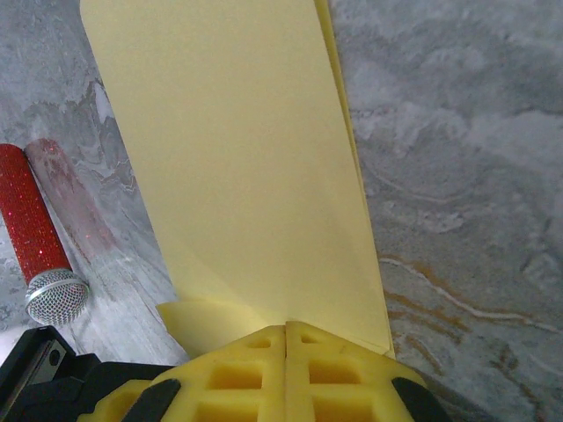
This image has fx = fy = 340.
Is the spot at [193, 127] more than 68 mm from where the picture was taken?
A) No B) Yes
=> B)
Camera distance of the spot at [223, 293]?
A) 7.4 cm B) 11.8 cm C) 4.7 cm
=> B)
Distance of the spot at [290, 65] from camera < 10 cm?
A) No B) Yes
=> B)
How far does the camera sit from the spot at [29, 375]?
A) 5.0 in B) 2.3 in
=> A)
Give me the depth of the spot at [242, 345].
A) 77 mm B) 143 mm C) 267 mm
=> A)
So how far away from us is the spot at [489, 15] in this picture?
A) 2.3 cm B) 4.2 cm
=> B)
